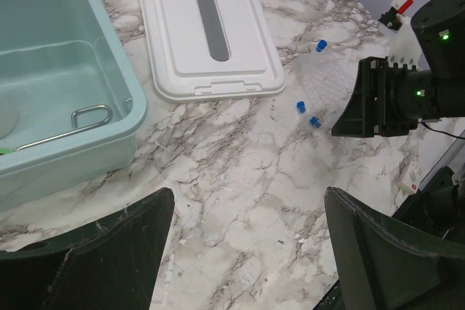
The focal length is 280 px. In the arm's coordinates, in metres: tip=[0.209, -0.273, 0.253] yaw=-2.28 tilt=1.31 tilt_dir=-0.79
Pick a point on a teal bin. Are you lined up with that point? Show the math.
Teal bin: at (61, 71)
Going straight down, the gripper lands at: (202, 247)
Offset right in the image ≈ -0.210 m
Offset up in the image ≈ 0.220 m
Image right, in the arm's axes = (cos(yaw), sin(yaw)) = (cos(-2.28), sin(-2.28)) = (-0.651, -0.759)
Image up, in the arm's axes = (-sin(yaw), cos(yaw)) = (0.759, -0.651)
Move = offset right · image right + offset up · image up = -0.210 · (-0.651, -0.759) + 0.220 · (0.759, -0.651) = (0.304, 0.016) m
Goal = tip + move = (0.209, -0.273) + (0.304, 0.016) = (0.513, -0.257) m
Distance to move = √(0.304² + 0.016²) = 0.304 m
Lined up (within 0.02 m)? 0.304 ≥ 0.02, so no
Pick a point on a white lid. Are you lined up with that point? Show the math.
White lid: at (194, 77)
Going straight down, the gripper lands at: (202, 247)
Offset right in the image ≈ -0.036 m
Offset up in the image ≈ 0.249 m
Image right, in the arm's axes = (cos(yaw), sin(yaw)) = (cos(-2.28), sin(-2.28)) = (-0.651, -0.759)
Image up, in the arm's axes = (-sin(yaw), cos(yaw)) = (0.759, -0.651)
Move = offset right · image right + offset up · image up = -0.036 · (-0.651, -0.759) + 0.249 · (0.759, -0.651) = (0.212, -0.135) m
Goal = tip + move = (0.209, -0.273) + (0.212, -0.135) = (0.421, -0.408) m
Distance to move = √(0.212² + (-0.135)²) = 0.251 m
Lined up (within 0.02 m)? 0.251 ≥ 0.02, so no
